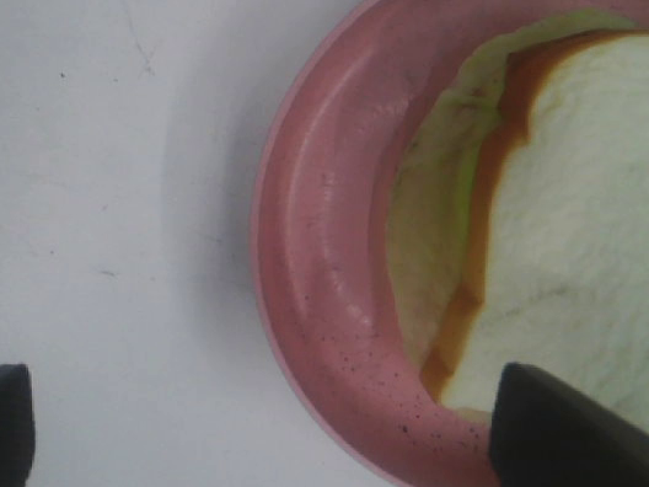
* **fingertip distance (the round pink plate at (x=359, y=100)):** 15 centimetres.
